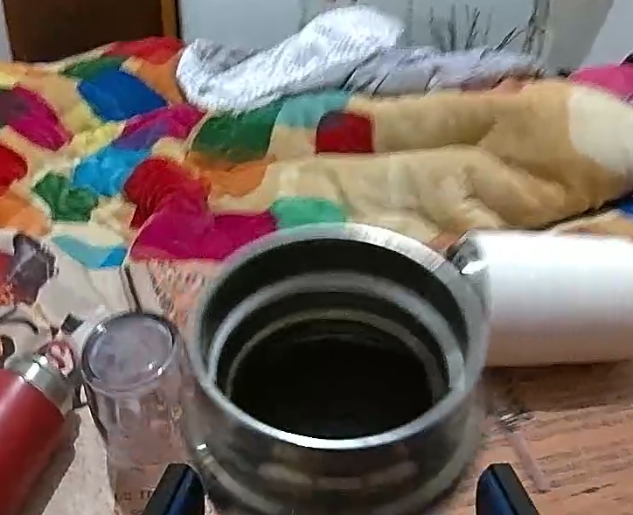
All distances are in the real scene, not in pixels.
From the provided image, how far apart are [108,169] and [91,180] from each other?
0.030 meters

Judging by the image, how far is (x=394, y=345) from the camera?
11.3cm

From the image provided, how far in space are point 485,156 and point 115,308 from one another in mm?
473

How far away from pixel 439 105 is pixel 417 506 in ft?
2.254

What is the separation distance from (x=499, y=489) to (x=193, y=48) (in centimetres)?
104.6

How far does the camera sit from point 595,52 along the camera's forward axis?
175.5 centimetres

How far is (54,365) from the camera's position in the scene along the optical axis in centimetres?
29.2

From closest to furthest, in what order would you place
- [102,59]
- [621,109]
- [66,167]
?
1. [621,109]
2. [66,167]
3. [102,59]

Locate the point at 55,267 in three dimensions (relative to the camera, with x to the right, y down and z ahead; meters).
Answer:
(-0.256, 0.002, 0.485)

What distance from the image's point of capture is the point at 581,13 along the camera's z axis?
1.796 meters

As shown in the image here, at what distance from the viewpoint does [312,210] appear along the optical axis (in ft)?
2.096

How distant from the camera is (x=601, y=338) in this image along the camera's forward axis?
298 mm

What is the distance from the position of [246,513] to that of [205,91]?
3.041ft

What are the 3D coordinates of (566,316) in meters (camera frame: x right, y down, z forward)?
(0.147, 0.031, 0.290)

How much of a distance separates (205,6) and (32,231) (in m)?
1.621

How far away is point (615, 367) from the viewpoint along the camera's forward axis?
33.4 cm

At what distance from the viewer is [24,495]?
0.253m

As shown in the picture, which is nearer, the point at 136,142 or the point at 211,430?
the point at 211,430

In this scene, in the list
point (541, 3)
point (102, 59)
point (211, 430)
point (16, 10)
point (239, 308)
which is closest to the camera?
point (211, 430)

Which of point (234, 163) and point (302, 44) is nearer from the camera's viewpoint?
point (234, 163)

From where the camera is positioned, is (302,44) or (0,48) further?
(0,48)

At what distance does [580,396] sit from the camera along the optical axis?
0.316m

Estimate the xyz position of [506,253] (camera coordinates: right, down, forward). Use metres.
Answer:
(0.110, -0.005, 0.299)
